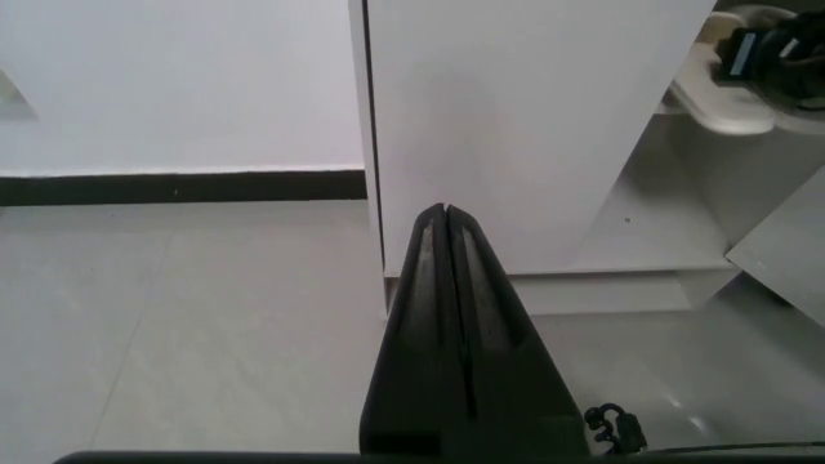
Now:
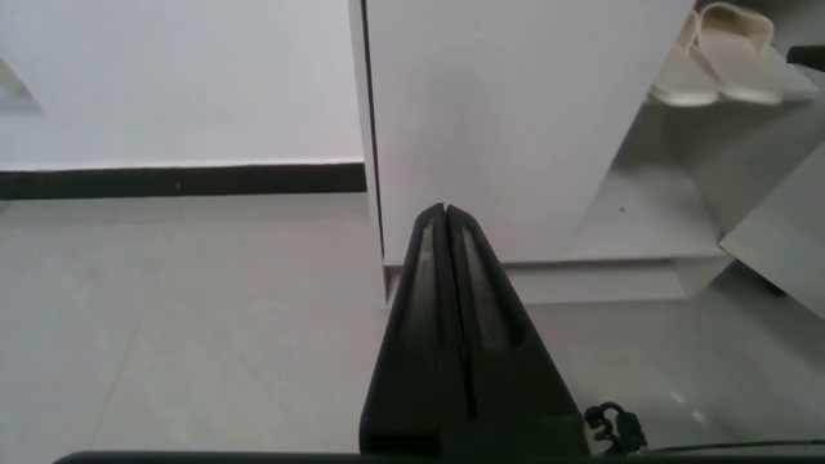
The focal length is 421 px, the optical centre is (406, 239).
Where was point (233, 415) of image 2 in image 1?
[231, 429]
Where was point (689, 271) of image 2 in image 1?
[694, 282]
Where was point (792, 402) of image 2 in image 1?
[799, 417]
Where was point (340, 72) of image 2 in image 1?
[341, 79]
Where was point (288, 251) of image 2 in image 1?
[287, 260]
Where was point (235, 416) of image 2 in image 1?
[232, 430]
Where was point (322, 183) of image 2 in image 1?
[322, 190]
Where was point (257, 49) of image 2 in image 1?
[256, 55]
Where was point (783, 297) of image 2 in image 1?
[788, 308]
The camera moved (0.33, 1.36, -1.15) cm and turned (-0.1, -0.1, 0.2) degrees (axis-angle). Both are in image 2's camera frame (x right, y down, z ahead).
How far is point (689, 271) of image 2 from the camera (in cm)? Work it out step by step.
Match in image 1: (694, 282)
Lens distortion: small
Corrected for the turn = (694, 282) rotated by (0.1, 0.1, -0.2) degrees = (695, 280)
Parallax in y = 280 - 271 = 9 px, too small to triangulate
Depth ~ 67.9 cm
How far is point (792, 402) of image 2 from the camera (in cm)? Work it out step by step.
Match in image 1: (799, 417)
Lens distortion: too large to triangulate
Depth ~ 62.4 cm
